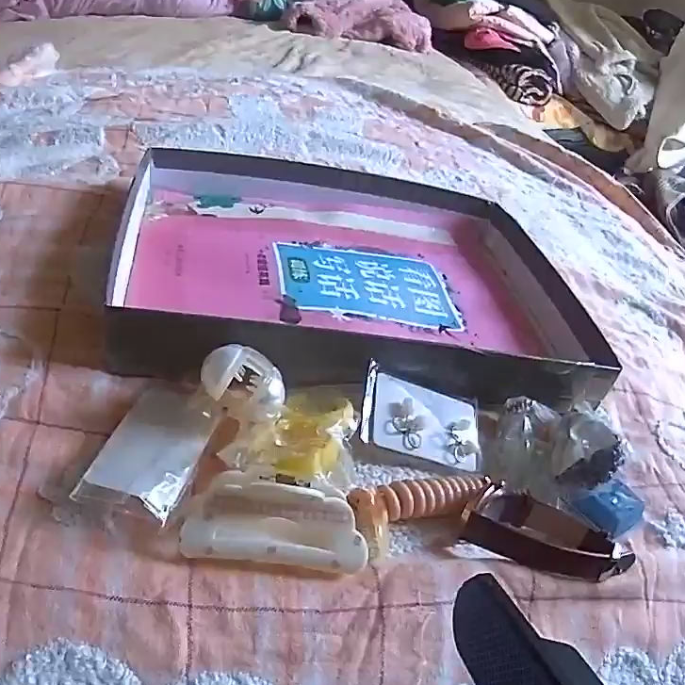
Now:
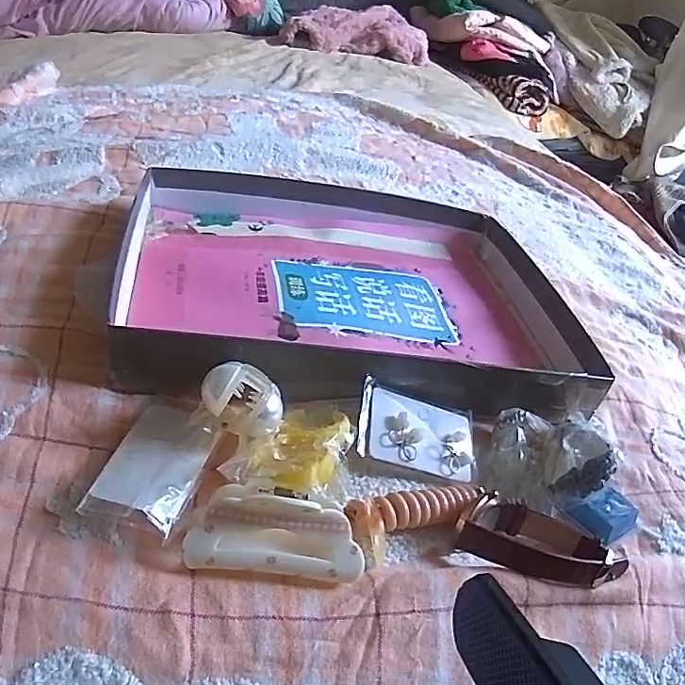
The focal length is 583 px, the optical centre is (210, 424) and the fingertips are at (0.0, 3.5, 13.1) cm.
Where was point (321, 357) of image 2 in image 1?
[324, 341]
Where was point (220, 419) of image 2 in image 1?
[220, 403]
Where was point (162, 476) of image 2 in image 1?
[159, 461]
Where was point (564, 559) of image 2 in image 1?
[571, 552]
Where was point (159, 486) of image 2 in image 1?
[156, 472]
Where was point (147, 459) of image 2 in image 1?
[144, 444]
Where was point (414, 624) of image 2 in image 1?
[418, 617]
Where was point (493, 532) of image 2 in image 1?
[498, 524]
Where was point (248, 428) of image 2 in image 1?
[248, 413]
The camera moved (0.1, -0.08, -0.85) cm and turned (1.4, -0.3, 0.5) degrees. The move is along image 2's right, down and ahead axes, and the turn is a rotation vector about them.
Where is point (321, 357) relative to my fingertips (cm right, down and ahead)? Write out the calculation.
Same point in image 1: (324, 341)
Lens distortion: small
With the camera's turn undone = (324, 341) rotated by (-1.4, 0.3, -0.5) degrees = (326, 354)
Parallax in x = 326 - 321 = 5 px, too small to triangulate
Depth: about 28.0 cm
Right of the camera = (x - centre x) * depth / focal length = (321 - 210) * 28.0 / 583 = 5.3 cm
Down from the camera = (y - centre y) * depth / focal length = (357 - 424) * 28.0 / 583 = -3.2 cm
From the fingertips = (right, down, depth) - fingertips = (5.3, -3.2, 28.0) - (0.0, 3.5, 13.1) = (5.3, -6.7, 14.9) cm
Between the fingers? no
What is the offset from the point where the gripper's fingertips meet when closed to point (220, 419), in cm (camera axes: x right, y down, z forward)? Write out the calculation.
Same point in image 1: (220, 403)
Lens distortion: small
With the camera's turn undone = (220, 403) rotated by (-1.4, 0.3, -0.5) degrees = (223, 417)
Parallax in x = 223 - 220 = 3 px, too small to triangulate
Depth: about 26.0 cm
Right of the camera = (x - centre x) * depth / focal length = (220 - 210) * 26.0 / 583 = 0.4 cm
Down from the camera = (y - centre y) * depth / focal length = (419 - 424) * 26.0 / 583 = -0.2 cm
From the fingertips = (right, down, depth) - fingertips = (0.4, -0.2, 26.0) - (0.0, 3.5, 13.1) = (0.4, -3.7, 12.9) cm
Between the fingers? no
